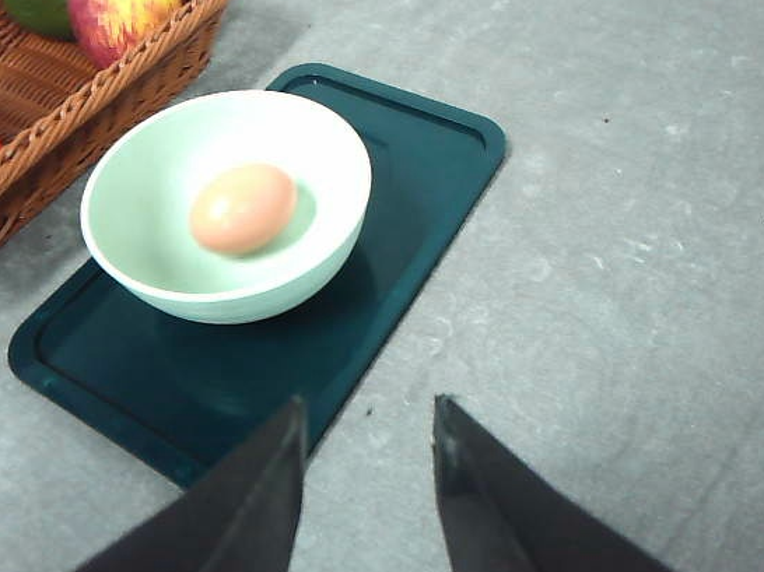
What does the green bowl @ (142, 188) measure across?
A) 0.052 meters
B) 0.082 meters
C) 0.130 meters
C
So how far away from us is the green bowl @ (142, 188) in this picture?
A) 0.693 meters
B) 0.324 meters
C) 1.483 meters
B
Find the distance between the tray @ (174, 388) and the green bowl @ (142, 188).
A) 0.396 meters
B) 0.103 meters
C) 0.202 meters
B
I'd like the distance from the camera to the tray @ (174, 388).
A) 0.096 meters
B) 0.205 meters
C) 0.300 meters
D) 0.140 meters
C
